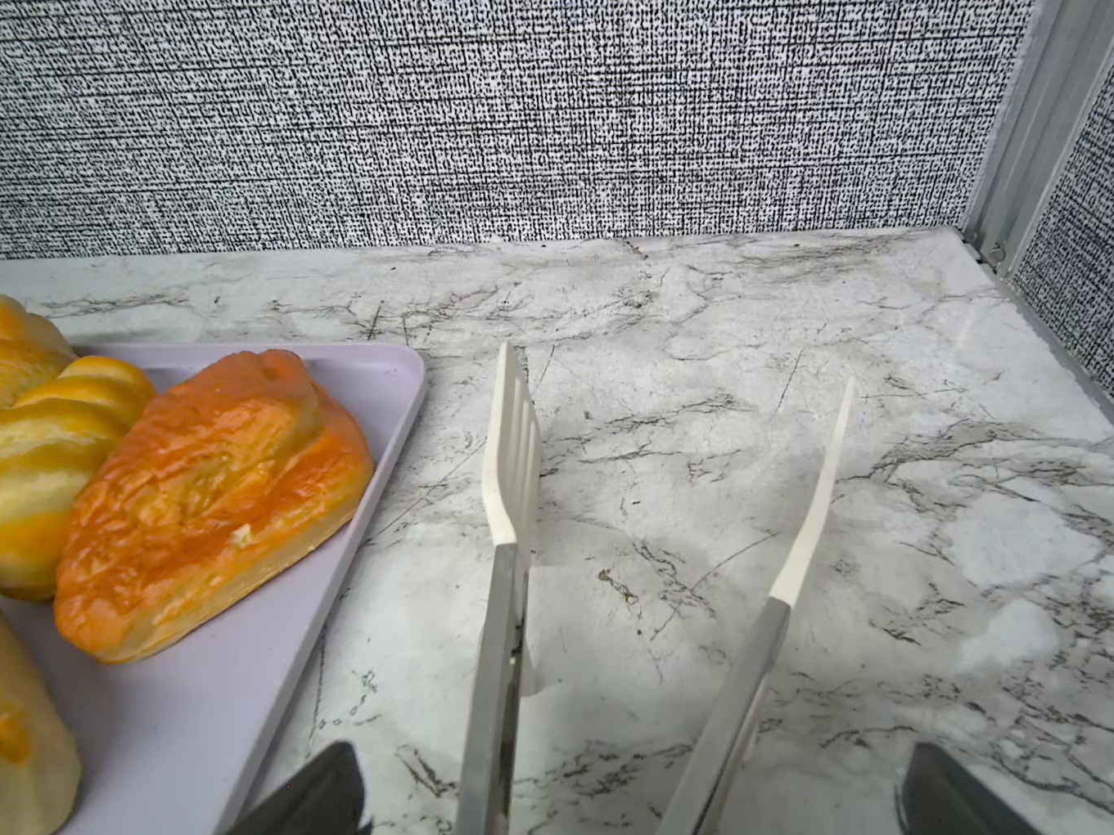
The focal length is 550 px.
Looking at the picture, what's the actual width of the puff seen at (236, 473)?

Something like 7.5 centimetres.

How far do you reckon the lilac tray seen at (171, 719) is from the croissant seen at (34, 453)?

Estimated: 12.1 centimetres.

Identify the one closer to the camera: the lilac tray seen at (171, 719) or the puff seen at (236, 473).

The lilac tray, it seems.

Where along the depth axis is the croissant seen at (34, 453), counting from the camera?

The croissant seen at (34, 453) sits about 21.2 centimetres away.

